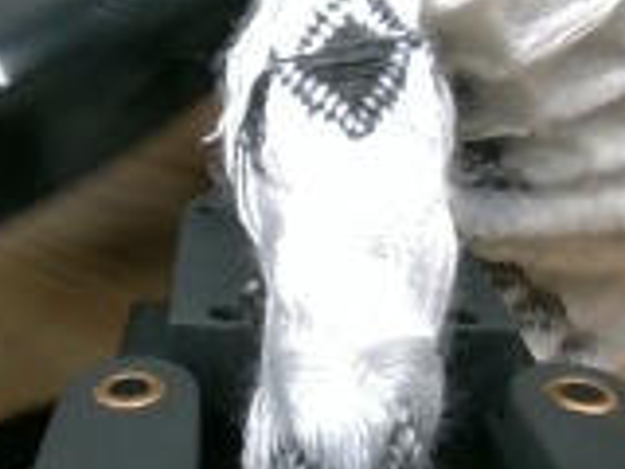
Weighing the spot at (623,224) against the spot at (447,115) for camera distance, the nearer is the spot at (447,115).
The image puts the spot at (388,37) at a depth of 7.8 centimetres.
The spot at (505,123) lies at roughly 9.5 centimetres from the camera.
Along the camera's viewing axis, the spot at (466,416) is 8.3 centimetres out.
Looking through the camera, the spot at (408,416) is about 7.1 centimetres away.
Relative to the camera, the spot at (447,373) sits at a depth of 8.2 centimetres.
